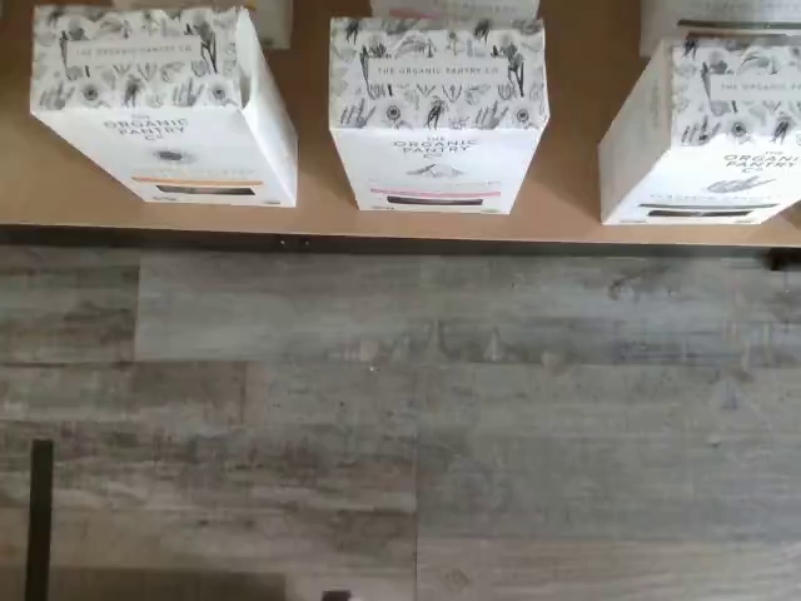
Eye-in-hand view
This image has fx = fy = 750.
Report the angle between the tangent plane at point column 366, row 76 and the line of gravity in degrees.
86
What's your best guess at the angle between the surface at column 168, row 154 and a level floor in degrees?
89
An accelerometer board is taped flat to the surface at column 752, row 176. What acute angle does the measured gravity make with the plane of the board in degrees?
1
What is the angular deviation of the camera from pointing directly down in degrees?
8
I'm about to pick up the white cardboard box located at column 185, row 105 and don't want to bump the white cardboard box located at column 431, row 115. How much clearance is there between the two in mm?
43
